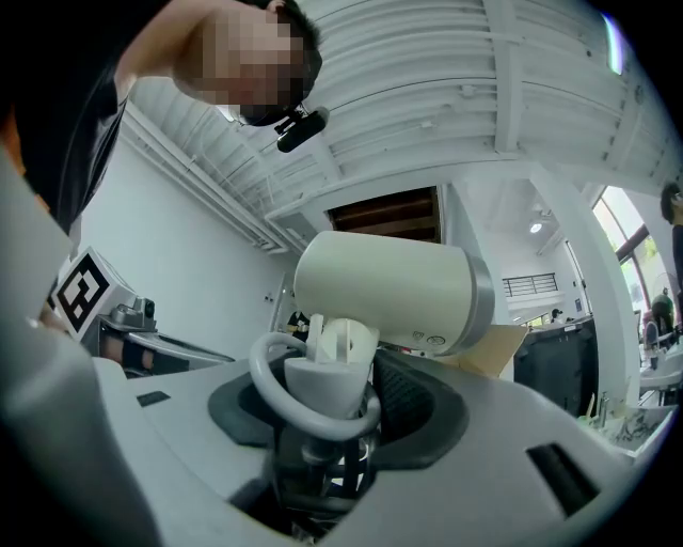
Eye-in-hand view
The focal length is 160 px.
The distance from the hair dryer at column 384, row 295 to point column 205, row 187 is 2.44 meters.
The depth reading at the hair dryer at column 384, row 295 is 0.09 meters.
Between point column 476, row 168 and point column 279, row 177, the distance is 2.09 meters.
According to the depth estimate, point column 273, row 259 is 2.83 meters from the camera.
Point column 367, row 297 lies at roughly 0.09 meters from the camera.
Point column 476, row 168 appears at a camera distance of 1.05 meters.
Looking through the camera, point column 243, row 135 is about 1.23 meters away.
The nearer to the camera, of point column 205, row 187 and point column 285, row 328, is point column 205, row 187.
